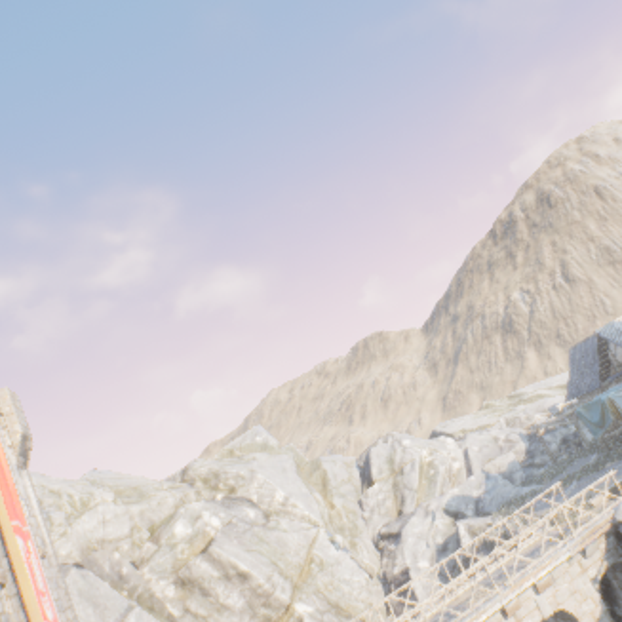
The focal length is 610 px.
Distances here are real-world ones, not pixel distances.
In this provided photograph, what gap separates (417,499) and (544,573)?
20.5 m

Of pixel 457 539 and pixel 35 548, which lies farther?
pixel 457 539

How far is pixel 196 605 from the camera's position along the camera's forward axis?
3382 centimetres

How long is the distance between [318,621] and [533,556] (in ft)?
51.8

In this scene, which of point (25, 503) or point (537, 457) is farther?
point (537, 457)

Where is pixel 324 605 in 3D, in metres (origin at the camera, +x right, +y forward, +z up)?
(1.18, 35.05, -15.97)

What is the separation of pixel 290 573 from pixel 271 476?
7.20 metres

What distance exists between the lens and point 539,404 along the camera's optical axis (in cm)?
5081

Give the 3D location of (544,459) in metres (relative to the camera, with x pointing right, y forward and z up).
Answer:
(16.60, 41.16, -10.35)

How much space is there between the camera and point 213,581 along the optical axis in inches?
1361

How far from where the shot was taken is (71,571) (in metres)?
30.7

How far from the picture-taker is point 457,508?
3813 cm

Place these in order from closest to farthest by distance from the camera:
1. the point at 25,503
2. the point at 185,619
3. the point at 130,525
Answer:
1. the point at 25,503
2. the point at 185,619
3. the point at 130,525

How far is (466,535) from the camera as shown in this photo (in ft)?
109

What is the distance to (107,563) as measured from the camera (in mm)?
33836

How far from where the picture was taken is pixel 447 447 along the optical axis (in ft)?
146

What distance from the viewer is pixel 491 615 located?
776 inches

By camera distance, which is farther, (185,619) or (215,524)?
(215,524)

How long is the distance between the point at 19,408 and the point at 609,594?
2423 centimetres

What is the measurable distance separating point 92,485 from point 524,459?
91.6 feet

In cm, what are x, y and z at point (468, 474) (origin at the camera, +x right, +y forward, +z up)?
(1146, 4256, -1145)

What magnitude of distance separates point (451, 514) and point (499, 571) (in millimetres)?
15562

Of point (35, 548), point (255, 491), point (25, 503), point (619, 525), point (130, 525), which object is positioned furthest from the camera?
point (255, 491)
